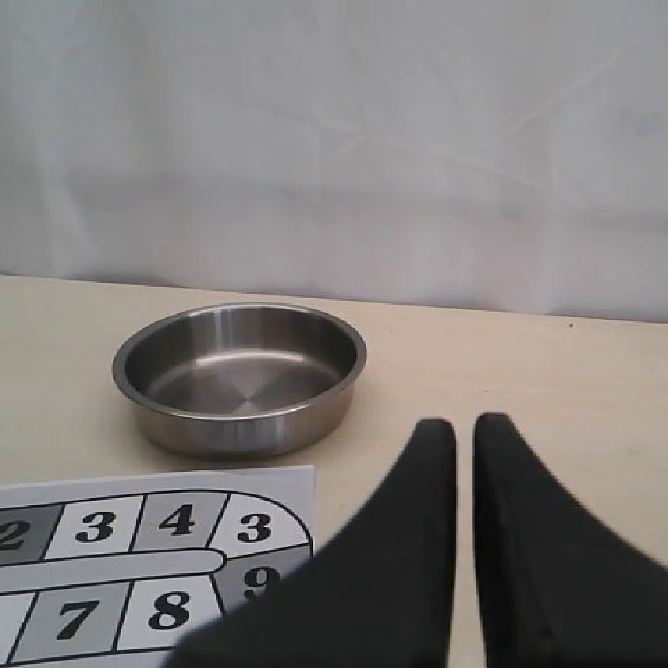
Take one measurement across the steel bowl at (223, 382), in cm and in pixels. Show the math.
Actual size ≈ 16.0 cm
Opposite edges: (114, 380), (355, 380)
Size in the image = 355 − 114 = 241 px
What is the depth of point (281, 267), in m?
0.718
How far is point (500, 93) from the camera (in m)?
0.631
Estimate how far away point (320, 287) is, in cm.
72.7
